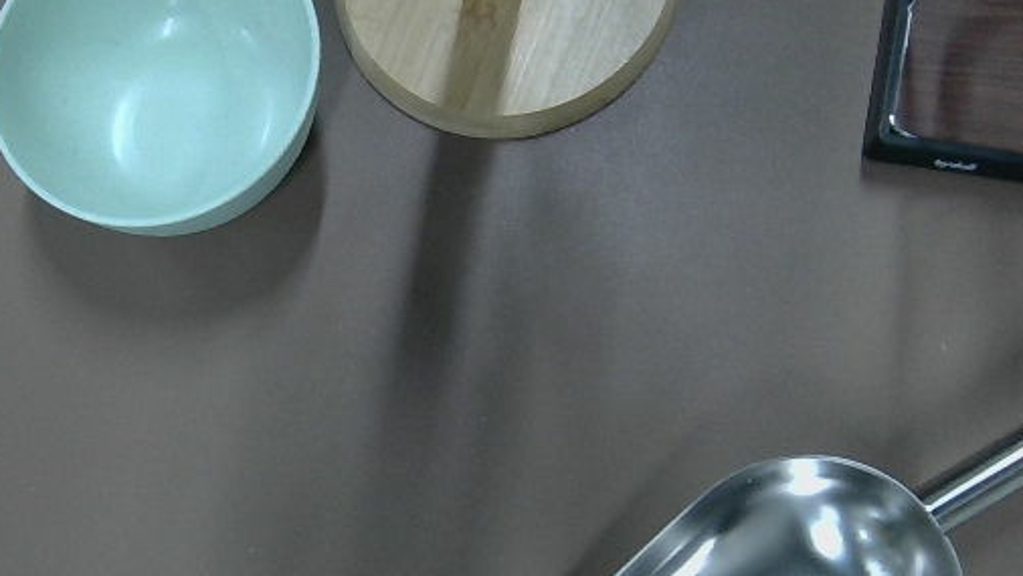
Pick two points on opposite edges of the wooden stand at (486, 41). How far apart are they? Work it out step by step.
Real span ≈ 13.3 cm
Edges: (346, 41), (660, 41)
Span in the image = 660 − 346 = 314 px
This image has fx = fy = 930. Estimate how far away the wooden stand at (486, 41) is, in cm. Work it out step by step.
Depth = focal length × real span / span in the image = 930 × 13.3 / 314 = 39.4 cm
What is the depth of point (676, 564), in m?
0.341
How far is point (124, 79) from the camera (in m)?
0.412
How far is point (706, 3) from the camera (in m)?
0.401
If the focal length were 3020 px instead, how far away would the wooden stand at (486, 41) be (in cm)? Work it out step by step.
Depth = focal length × real span / span in the image = 3020 × 13.3 / 314 = 127.9 cm
